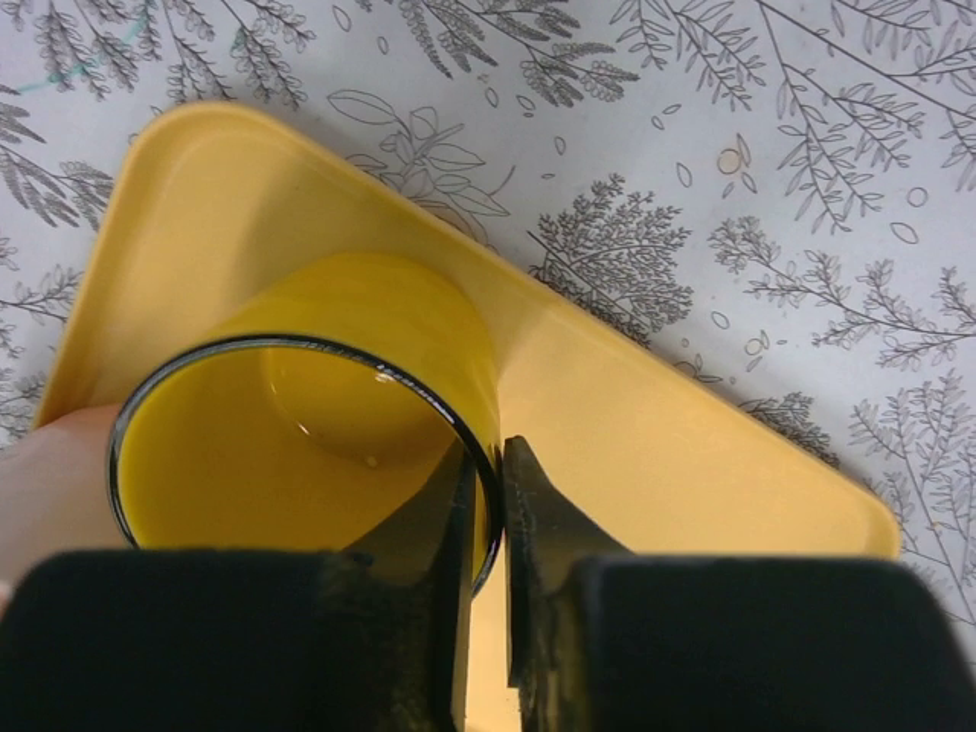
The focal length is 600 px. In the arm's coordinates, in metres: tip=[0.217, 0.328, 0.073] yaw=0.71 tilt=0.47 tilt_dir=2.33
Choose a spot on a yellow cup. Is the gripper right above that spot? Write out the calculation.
Yellow cup: at (285, 433)
Spot straight below the gripper: (496, 359)
Gap right in the image: about -0.069 m
Gap up in the image: about -0.019 m
Image right, in the arm's axes = (cos(yaw), sin(yaw)) = (cos(0.71), sin(0.71)) = (0.758, 0.652)
Image up, in the arm's axes = (-sin(yaw), cos(yaw)) = (-0.652, 0.758)
Move = gap right * image right + gap up * image up = -0.069 * (0.758, 0.652) + (-0.019) * (-0.652, 0.758) = (-0.040, -0.059) m
Goal = tip + move = (0.217, 0.328) + (-0.040, -0.059) = (0.177, 0.269) m
Distance to move = sqrt((-0.040)^2 + (-0.059)^2) = 0.071 m
Lined up (within 0.02 m)? 0.071 >= 0.02, so no
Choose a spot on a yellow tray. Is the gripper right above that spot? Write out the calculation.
Yellow tray: at (229, 202)
Spot straight below the gripper: (496, 359)
Gap right in the image: about -0.084 m
Gap up in the image: about 0.053 m
Image right, in the arm's axes = (cos(yaw), sin(yaw)) = (cos(0.71), sin(0.71)) = (0.758, 0.652)
Image up, in the arm's axes = (-sin(yaw), cos(yaw)) = (-0.652, 0.758)
Move = gap right * image right + gap up * image up = -0.084 * (0.758, 0.652) + 0.053 * (-0.652, 0.758) = (-0.098, -0.015) m
Goal = tip + move = (0.217, 0.328) + (-0.098, -0.015) = (0.119, 0.313) m
Distance to move = sqrt((-0.098)^2 + (-0.015)^2) = 0.099 m
Lined up (within 0.02 m)? 0.099 >= 0.02, so no
